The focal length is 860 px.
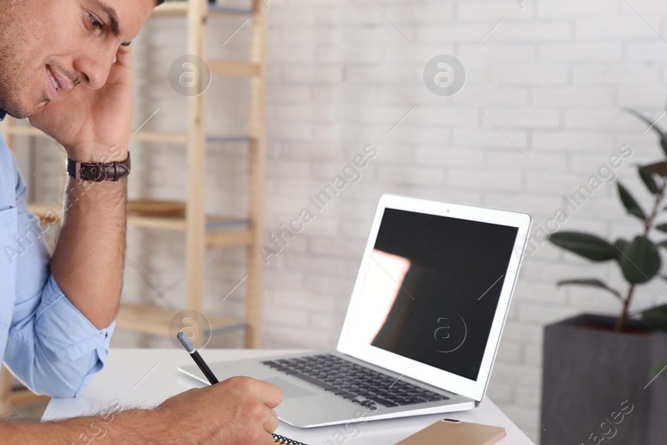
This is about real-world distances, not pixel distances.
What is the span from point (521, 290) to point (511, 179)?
1.19 feet

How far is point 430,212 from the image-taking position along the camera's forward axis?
4.54 feet

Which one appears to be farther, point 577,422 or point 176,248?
point 176,248

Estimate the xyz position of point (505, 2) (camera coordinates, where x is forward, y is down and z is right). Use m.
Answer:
(2.79, -0.72, 0.56)

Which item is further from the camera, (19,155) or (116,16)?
(19,155)

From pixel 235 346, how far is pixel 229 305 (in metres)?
0.17

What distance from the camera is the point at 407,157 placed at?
3015mm

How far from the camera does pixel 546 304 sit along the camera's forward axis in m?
2.78

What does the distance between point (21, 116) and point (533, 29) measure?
196 centimetres

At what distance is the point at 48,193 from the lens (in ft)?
12.8

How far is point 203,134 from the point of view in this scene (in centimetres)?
306

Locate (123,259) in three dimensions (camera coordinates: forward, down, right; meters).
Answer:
(1.41, 0.06, -0.35)

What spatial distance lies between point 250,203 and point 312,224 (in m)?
0.26

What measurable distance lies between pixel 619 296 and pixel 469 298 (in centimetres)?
113

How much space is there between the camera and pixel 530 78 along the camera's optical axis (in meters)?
2.76

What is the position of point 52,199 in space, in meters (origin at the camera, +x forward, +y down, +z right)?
(3.86, -0.10, -1.27)

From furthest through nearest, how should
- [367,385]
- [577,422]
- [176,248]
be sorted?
[176,248], [577,422], [367,385]

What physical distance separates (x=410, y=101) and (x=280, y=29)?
2.09 feet

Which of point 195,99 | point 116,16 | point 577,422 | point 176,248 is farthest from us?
point 176,248

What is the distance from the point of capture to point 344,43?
314cm

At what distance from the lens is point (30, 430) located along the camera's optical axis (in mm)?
866

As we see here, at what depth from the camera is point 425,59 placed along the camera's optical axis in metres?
2.96

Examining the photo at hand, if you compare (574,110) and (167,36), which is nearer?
(574,110)
